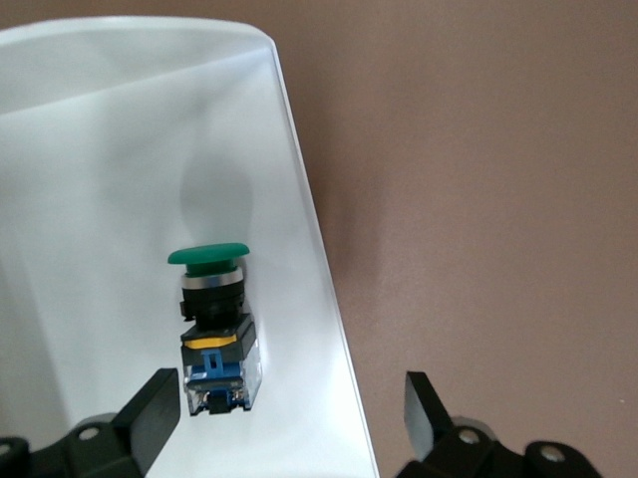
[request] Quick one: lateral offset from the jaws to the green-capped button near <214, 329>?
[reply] The left-right offset of the green-capped button near <214, 329> with respect to the end effector is 0.039 meters left.
